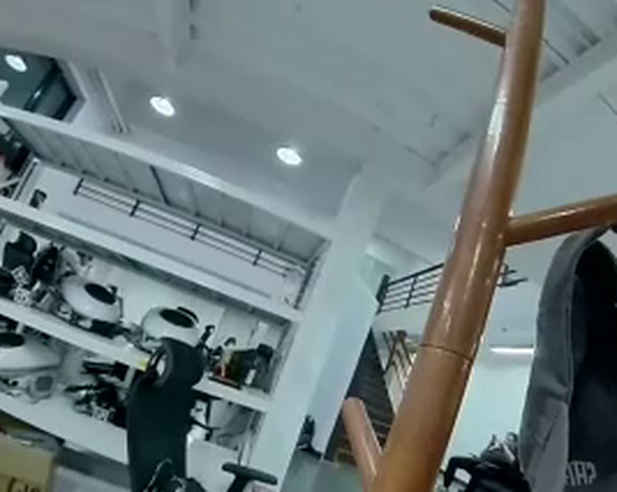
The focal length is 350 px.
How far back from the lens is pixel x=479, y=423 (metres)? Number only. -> 4.3
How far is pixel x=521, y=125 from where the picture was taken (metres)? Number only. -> 0.2
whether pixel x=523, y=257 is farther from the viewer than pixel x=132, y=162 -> yes
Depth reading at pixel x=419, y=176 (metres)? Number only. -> 2.5
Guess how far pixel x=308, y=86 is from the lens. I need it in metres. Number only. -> 2.4
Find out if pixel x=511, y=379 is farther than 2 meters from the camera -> yes
